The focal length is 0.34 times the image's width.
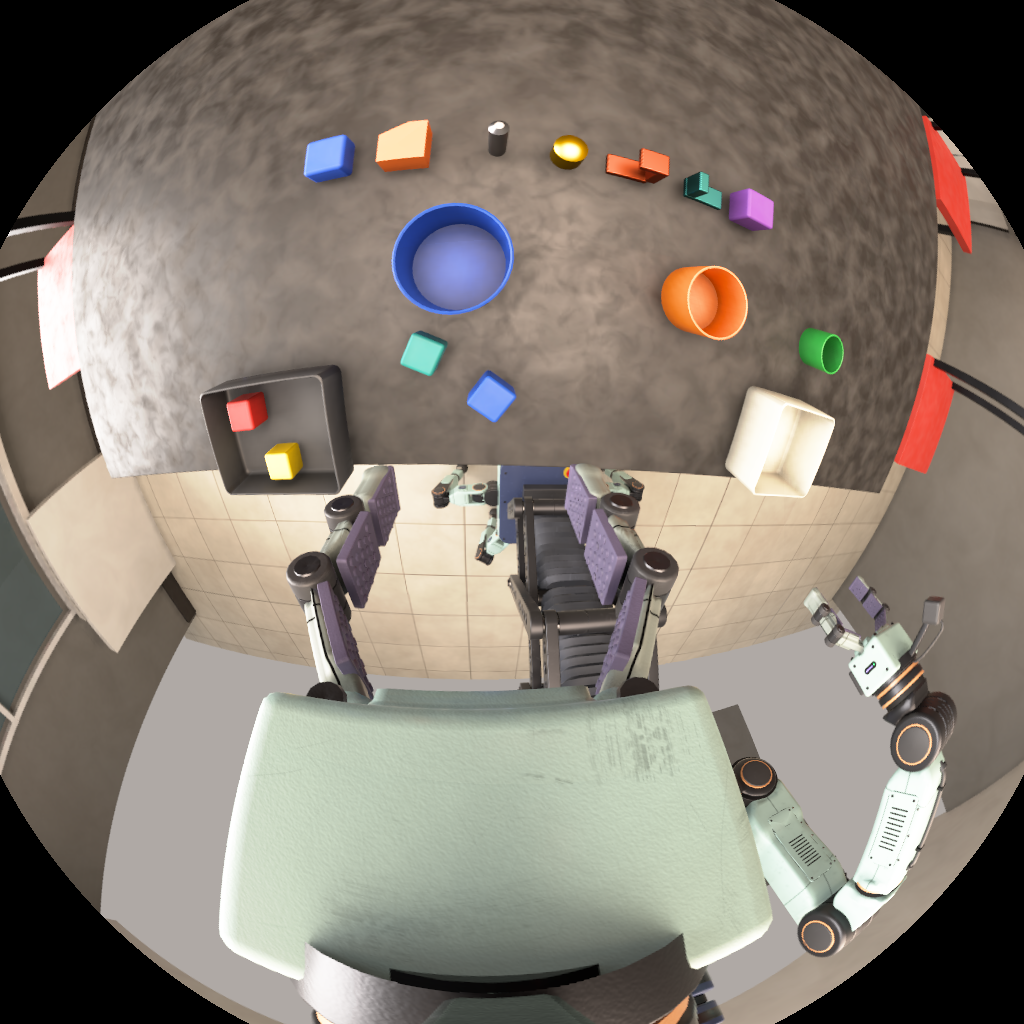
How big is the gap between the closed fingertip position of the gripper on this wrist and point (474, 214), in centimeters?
26.1

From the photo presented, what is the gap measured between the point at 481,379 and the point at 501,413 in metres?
0.042

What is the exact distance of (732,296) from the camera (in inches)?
10.83

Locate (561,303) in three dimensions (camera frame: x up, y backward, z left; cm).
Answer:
(21.8, -31.5, -5.2)

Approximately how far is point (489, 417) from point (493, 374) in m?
0.047

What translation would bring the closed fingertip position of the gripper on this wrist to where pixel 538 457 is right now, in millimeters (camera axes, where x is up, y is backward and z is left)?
(62, -277, -44)

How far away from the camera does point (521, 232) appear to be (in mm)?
269

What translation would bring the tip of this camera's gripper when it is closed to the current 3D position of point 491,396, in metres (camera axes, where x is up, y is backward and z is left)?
(0.111, -0.193, 0.008)

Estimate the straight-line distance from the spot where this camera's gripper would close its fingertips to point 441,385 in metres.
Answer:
0.265

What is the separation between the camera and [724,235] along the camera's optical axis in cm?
25.9

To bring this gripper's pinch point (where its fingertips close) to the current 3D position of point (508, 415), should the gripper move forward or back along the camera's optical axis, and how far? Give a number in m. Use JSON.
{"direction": "forward", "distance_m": 0.244}

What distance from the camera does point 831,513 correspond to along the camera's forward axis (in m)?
1.749

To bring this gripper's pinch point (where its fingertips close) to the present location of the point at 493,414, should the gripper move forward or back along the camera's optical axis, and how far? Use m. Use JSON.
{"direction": "forward", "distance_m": 0.204}

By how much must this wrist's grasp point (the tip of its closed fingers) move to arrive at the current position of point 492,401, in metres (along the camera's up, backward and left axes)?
(0.107, -0.196, 0.007)

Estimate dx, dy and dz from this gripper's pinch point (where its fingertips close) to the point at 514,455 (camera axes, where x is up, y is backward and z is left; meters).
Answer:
(0.064, -0.273, -0.015)

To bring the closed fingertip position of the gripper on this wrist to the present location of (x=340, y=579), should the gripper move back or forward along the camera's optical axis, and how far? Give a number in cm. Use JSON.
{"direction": "back", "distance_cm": 3.7}

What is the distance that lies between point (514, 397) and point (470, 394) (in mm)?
47

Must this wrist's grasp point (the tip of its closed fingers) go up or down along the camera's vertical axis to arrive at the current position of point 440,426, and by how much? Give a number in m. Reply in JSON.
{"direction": "up", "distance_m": 0.094}

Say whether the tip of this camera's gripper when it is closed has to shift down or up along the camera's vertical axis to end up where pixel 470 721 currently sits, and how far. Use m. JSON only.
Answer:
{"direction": "down", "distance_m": 0.035}

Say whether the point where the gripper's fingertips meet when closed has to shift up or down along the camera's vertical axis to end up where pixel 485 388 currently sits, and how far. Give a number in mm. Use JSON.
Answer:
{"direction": "up", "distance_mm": 118}
